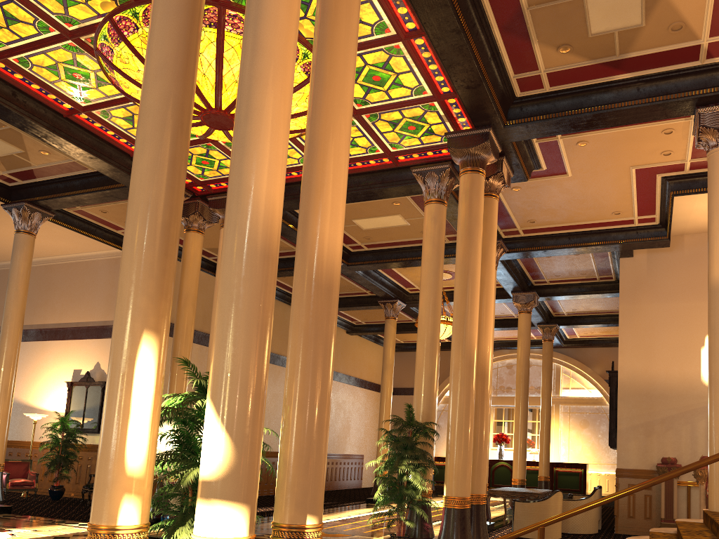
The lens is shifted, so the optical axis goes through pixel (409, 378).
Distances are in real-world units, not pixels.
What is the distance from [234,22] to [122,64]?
5.39 ft

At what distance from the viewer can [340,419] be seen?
23.0 meters

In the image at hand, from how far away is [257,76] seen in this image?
382 cm

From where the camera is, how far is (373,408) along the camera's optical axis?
25711mm

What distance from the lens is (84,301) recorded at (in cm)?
1594

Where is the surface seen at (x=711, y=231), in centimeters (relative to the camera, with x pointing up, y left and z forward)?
(182, -373, 755)

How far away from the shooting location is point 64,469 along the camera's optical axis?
14.4 meters

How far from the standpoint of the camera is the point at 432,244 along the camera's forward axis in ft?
30.9

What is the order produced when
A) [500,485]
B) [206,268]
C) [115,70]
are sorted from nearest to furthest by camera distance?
1. [115,70]
2. [206,268]
3. [500,485]

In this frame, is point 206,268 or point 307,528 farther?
point 206,268

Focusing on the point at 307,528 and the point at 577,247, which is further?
the point at 577,247

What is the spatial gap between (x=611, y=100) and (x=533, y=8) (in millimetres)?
1833

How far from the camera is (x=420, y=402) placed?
9.13 metres

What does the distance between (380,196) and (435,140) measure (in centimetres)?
177

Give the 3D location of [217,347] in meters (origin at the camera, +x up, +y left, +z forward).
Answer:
(0.18, 1.14, 3.65)

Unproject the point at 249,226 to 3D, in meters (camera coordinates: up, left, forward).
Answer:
(0.92, 0.97, 3.70)

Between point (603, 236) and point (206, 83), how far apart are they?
27.6 ft

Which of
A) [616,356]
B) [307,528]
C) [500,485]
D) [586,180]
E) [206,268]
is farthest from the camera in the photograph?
[616,356]

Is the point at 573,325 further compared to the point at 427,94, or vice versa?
the point at 573,325

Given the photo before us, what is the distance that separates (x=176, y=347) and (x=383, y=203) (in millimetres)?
4674

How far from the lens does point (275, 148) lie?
12.5 feet

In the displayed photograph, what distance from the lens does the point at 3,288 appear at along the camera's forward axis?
17.2 metres

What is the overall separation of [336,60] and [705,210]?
9.44 m
